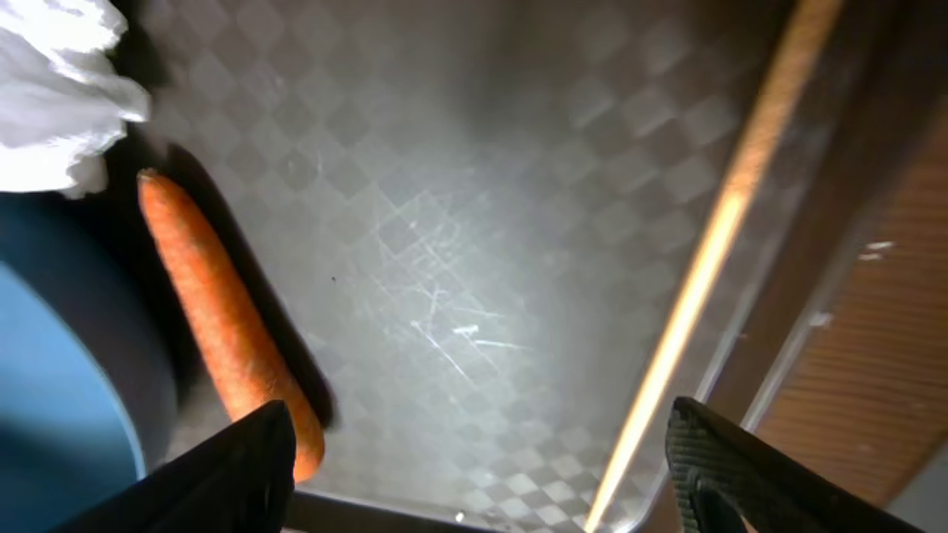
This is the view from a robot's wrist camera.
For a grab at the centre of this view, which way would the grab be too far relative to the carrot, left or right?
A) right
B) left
A) right
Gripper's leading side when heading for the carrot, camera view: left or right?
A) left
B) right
A) left
